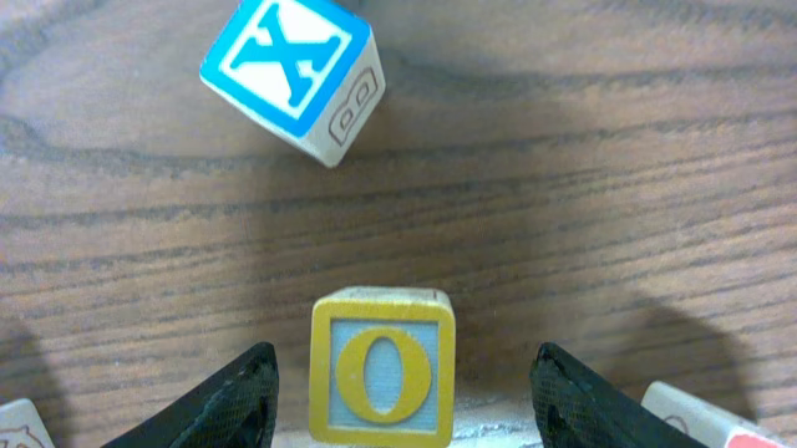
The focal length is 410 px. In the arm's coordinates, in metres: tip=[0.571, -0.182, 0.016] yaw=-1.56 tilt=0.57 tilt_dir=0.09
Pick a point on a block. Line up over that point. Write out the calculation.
Block: at (382, 327)
Spot straight below the gripper: (398, 367)
Error right in the picture ≈ -0.002 m
Error up in the picture ≈ 0.011 m
Picture right, in the arm's axes = (cos(yaw), sin(yaw)) = (cos(-1.56), sin(-1.56)) = (0.011, -1.000)
Picture up, in the arm's axes = (-sin(yaw), cos(yaw)) = (1.000, 0.011)
Move = error right * picture right + error up * picture up = -0.002 * (0.011, -1.000) + 0.011 * (1.000, 0.011) = (0.011, 0.002) m
Target = tip + move = (0.571, -0.182) + (0.011, 0.002) = (0.582, -0.180) m
Length of the move = sqrt(0.011^2 + 0.002^2) = 0.011 m
Lined up to begin with (within 0.02 m)? 0.011 < 0.02, so yes
